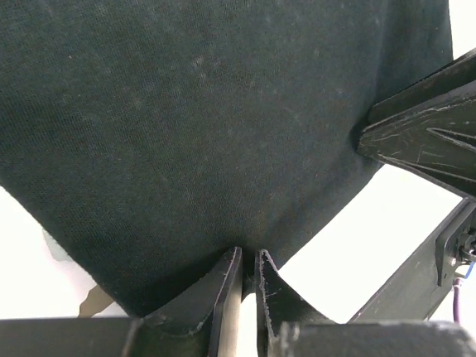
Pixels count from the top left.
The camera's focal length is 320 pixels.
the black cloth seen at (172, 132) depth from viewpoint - 111 mm
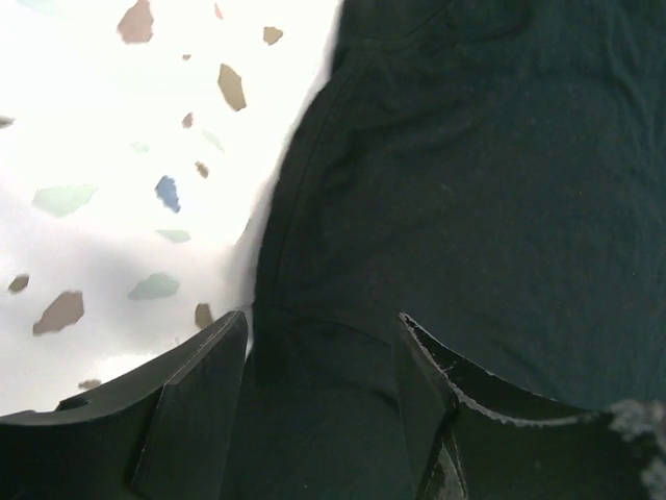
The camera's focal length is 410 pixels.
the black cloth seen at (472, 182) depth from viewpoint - 272 mm
